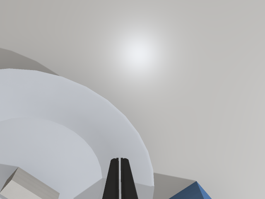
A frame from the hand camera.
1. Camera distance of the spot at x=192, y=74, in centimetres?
25.8
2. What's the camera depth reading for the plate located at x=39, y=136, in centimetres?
26.7
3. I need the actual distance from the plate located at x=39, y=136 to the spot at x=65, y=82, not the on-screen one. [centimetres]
7.0
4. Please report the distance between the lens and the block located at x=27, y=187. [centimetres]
26.6
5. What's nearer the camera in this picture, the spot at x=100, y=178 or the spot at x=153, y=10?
spot at x=153, y=10
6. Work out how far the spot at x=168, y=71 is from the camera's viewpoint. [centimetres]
25.5
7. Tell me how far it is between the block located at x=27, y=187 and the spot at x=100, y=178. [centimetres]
7.1
